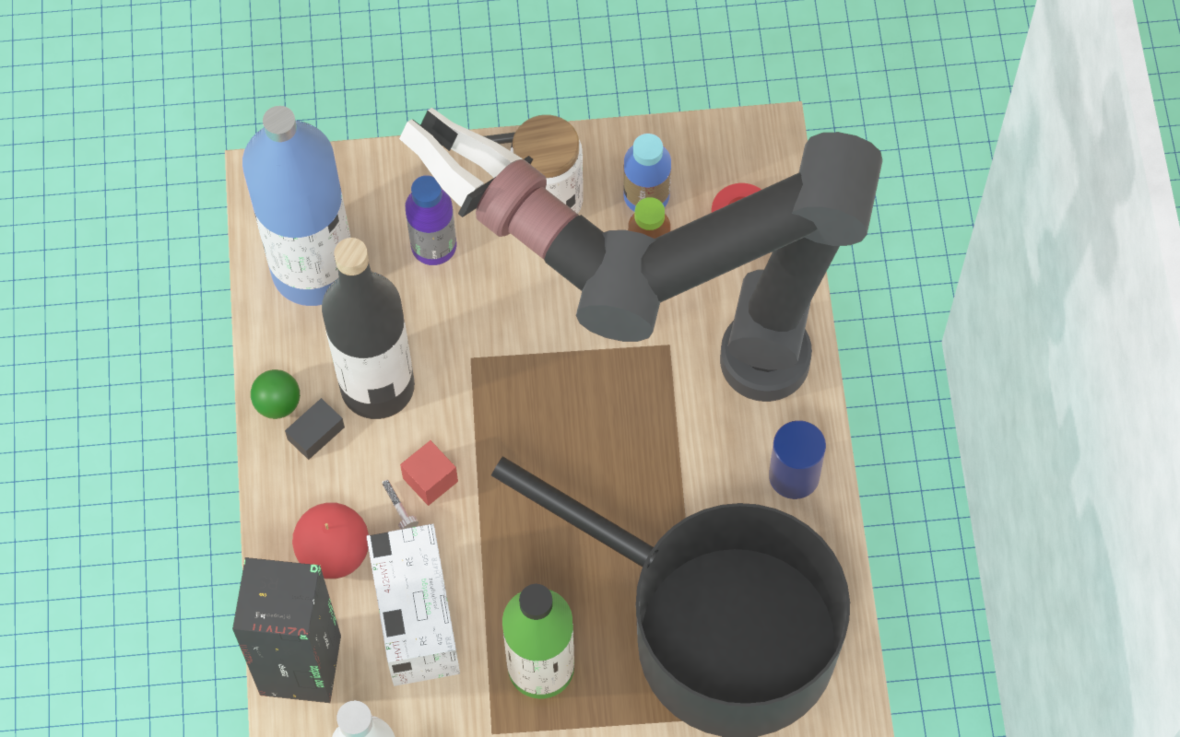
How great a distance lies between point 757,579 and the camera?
8.426ft

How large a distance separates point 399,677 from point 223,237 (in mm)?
1143

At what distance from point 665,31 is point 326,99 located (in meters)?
0.477

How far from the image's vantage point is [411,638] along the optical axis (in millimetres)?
2470

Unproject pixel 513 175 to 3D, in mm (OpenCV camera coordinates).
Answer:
(-68, -171, 2323)

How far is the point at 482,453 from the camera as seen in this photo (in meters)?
2.629

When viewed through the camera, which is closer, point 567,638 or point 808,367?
point 567,638

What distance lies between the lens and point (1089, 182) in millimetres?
2509

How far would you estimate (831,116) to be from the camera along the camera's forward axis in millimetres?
3574

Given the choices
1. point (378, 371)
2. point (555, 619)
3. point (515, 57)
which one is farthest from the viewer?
point (515, 57)

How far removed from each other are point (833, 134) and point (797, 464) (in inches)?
15.13

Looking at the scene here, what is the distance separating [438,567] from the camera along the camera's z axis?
2499mm

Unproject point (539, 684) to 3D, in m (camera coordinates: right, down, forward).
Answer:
(-0.048, 0.300, 2.483)

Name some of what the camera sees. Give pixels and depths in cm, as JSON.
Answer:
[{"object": "bottle", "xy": [367, 336], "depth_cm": 247.1}, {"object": "ball", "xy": [275, 393], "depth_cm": 260.6}]

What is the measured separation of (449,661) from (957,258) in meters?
1.244

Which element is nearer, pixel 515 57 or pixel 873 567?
pixel 873 567

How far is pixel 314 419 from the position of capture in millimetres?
2620

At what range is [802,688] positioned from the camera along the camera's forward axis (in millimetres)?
2407
